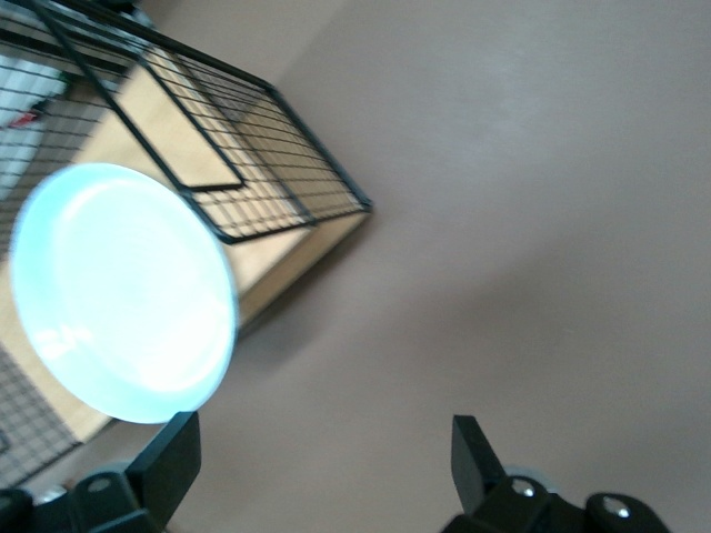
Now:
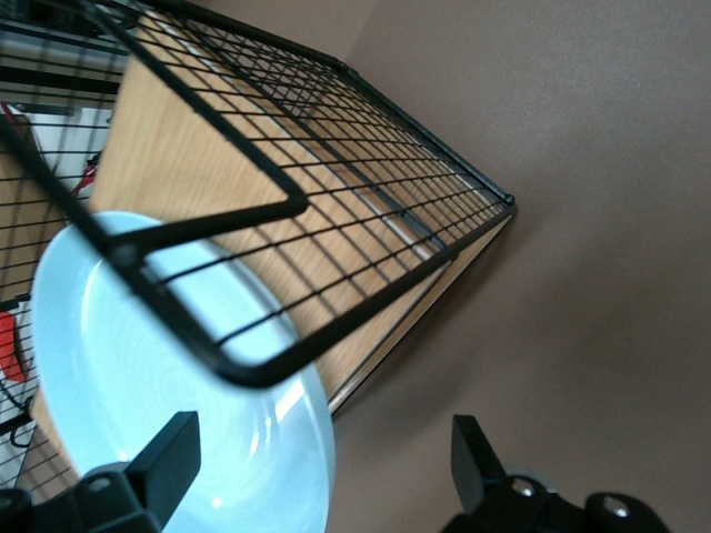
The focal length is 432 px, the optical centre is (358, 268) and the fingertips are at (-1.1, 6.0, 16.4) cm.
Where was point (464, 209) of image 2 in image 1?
[335, 202]
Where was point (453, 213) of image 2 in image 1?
[326, 204]
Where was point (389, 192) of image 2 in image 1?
[289, 185]
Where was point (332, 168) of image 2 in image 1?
[261, 168]
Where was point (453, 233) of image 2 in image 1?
[322, 214]
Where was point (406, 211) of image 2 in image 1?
[296, 197]
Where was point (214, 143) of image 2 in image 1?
[191, 139]
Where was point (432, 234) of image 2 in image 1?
[309, 213]
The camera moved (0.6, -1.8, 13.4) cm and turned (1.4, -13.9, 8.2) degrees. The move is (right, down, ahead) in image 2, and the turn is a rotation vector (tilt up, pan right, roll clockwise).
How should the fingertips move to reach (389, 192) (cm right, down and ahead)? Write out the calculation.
In image 1: (289, 185)
Lens distortion: small
With the camera's turn undone = (289, 185) rotated by (-1.4, 13.9, -8.2) degrees = (384, 200)
Parallax in y = 200 - 192 = 8 px, too small to triangulate
Depth by eye: about 16.2 cm
Right of the camera = (x - centre x) * depth / focal length = (389 - 358) * 16.2 / 432 = 1.2 cm
Down from the camera = (y - centre y) * depth / focal length = (192 - 268) * 16.2 / 432 = -2.9 cm
Offset = (right, down, depth) - fingertips = (1.2, -2.9, 16.2) - (-1.1, 6.0, 16.4) = (2.3, -8.9, -0.2) cm
Would the fingertips close on that exact spot? no
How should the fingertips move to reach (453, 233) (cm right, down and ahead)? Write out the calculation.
In image 1: (322, 214)
Lens distortion: small
With the camera's turn undone = (322, 214) rotated by (-1.4, 13.9, -8.2) degrees = (420, 223)
Parallax in x = 420 - 453 = -33 px
Pixels from centre = 420 - 358 = 62 px
Depth = (focal length * move right - pixels from centre * move ahead) / parallax = (432 * 0.6 - 62 * 13.4) / (-33) = (259.2 - 830.8) / (-33) = -571.6 / (-33) = 17.3 cm
Right of the camera = (x - centre x) * depth / focal length = (453 - 358) * 17.3 / 432 = 3.8 cm
Down from the camera = (y - centre y) * depth / focal length = (233 - 268) * 17.3 / 432 = -1.4 cm
Offset = (right, down, depth) - fingertips = (3.8, -1.4, 17.3) - (-1.1, 6.0, 16.4) = (4.9, -7.4, 0.9) cm
Would the fingertips close on that exact spot? no
